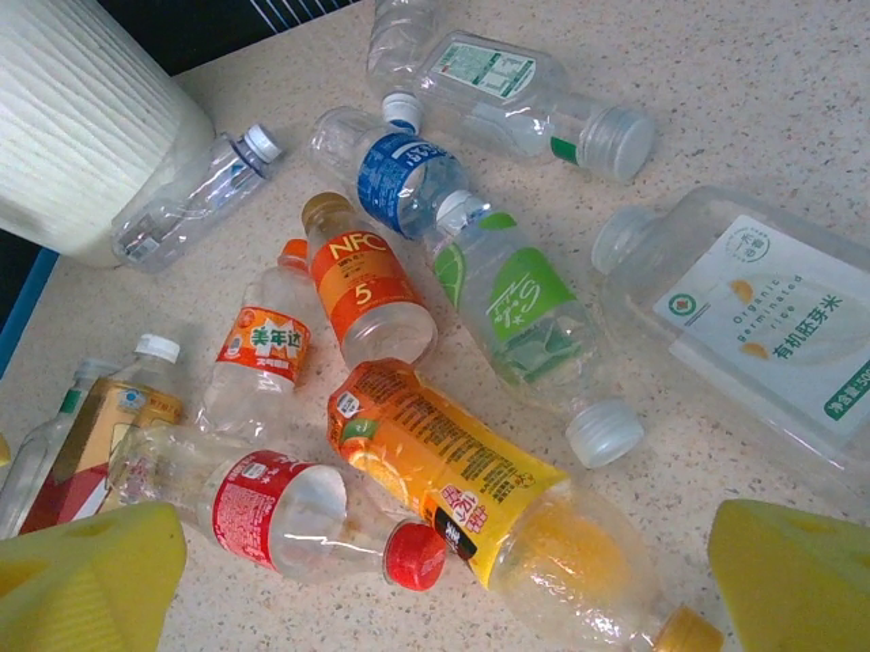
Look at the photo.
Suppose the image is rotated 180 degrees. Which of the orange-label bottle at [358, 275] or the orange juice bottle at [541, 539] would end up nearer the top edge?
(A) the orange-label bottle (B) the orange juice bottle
(B)
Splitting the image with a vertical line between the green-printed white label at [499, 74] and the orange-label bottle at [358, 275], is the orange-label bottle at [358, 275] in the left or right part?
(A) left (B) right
(A)
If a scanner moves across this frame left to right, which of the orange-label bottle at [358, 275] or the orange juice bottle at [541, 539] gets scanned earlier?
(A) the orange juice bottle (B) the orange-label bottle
(B)
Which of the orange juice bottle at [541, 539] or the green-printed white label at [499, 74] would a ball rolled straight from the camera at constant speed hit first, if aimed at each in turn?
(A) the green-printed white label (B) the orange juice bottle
(B)
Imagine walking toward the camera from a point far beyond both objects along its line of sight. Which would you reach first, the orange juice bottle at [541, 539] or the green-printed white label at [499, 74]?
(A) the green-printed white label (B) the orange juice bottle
(A)
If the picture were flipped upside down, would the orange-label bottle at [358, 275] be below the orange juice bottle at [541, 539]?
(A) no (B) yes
(B)
